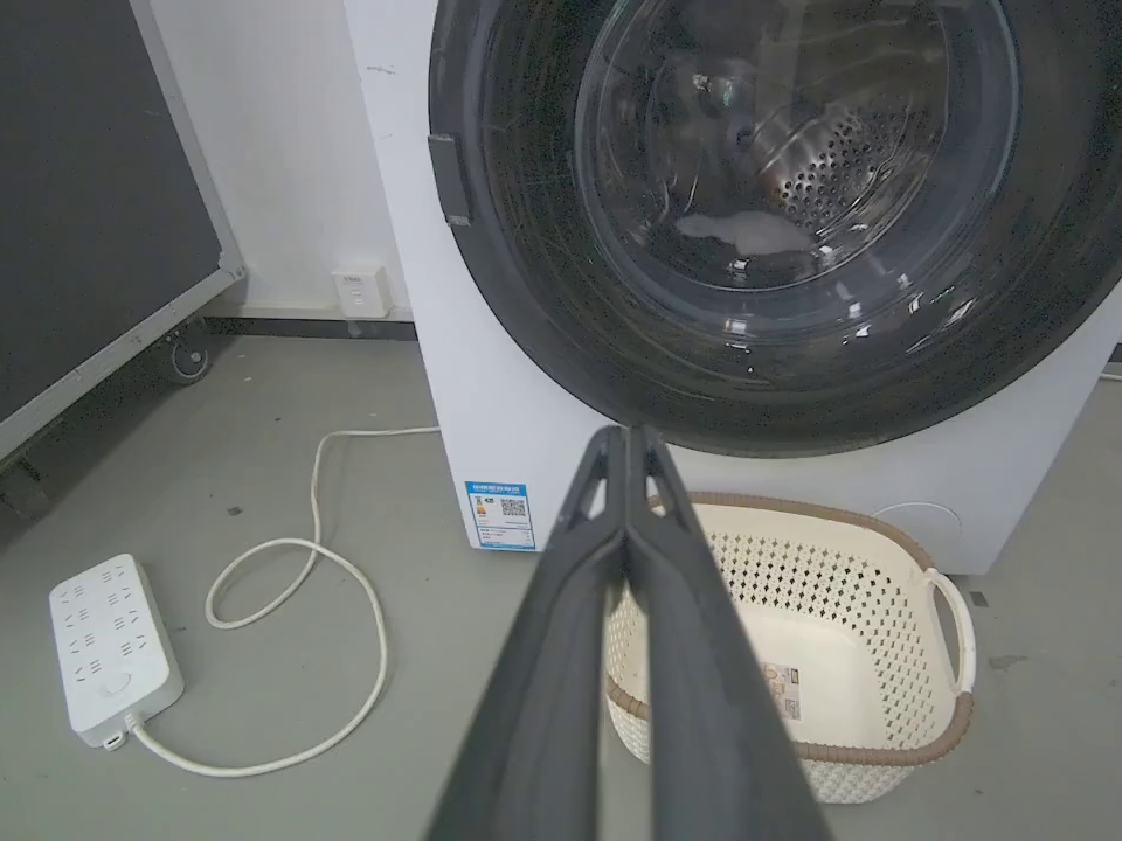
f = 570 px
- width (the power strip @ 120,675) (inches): 4.3
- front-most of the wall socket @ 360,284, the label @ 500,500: label
